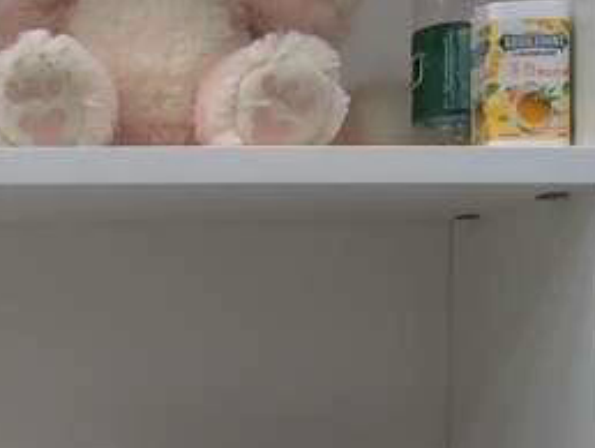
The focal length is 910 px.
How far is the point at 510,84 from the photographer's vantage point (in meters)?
0.494

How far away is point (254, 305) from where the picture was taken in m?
0.674

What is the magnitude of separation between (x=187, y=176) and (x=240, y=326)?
258mm

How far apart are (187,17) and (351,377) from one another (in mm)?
295

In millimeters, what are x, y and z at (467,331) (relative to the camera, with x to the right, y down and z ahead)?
(118, 77, 662)

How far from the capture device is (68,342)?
0.651 meters

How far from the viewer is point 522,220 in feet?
1.866

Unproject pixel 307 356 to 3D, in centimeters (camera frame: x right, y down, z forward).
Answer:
(0.6, 10.0, 67.8)

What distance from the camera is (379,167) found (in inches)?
17.60

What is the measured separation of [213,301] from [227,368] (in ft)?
0.167

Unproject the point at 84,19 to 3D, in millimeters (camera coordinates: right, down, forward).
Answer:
(-128, -122, 542)

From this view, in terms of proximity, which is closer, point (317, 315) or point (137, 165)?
point (137, 165)

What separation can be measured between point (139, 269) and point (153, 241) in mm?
23

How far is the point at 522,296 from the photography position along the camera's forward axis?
56.4 centimetres

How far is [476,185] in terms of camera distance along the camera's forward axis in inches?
18.33

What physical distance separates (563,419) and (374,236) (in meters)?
0.232

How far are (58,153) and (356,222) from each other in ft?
0.975

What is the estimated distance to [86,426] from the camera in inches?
25.55

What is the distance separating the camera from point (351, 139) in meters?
0.623
